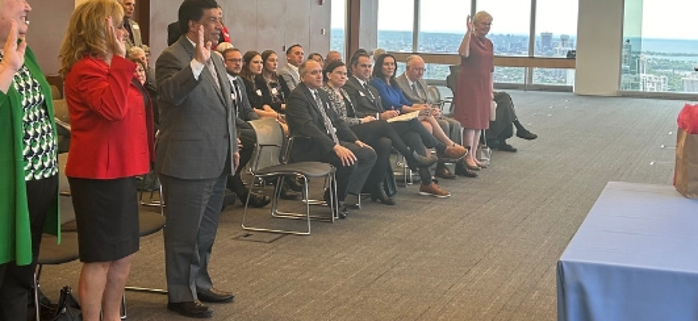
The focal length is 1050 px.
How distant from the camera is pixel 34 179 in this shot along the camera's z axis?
366cm

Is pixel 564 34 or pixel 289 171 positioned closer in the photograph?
pixel 289 171

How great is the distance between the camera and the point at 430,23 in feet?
87.1

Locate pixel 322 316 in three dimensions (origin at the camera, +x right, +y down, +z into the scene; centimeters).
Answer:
(-13, 77, 520)

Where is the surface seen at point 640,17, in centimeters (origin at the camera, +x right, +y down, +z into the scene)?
(666, -325, 2373)

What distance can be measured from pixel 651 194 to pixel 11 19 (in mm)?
2660

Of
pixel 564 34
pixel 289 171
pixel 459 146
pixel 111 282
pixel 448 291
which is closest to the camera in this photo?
pixel 111 282

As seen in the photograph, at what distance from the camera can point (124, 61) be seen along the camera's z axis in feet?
13.9

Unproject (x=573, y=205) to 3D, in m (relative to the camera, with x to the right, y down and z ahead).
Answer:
(1.90, 0.38, 8.79)

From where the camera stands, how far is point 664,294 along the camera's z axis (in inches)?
124

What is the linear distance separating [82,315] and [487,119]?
6.77 m

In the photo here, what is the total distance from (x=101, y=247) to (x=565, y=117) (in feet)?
46.4

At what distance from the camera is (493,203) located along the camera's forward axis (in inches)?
350

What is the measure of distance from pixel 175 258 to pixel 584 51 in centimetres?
1993

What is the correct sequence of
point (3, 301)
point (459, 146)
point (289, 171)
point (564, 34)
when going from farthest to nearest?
1. point (564, 34)
2. point (459, 146)
3. point (289, 171)
4. point (3, 301)

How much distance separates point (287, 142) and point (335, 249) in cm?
155

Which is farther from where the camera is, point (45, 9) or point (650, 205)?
point (45, 9)

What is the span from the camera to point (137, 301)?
545cm

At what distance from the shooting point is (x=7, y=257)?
3540 mm

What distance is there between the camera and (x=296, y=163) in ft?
25.6

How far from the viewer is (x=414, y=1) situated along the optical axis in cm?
2649

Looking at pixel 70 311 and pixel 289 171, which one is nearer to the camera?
pixel 70 311

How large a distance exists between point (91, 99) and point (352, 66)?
5830 mm
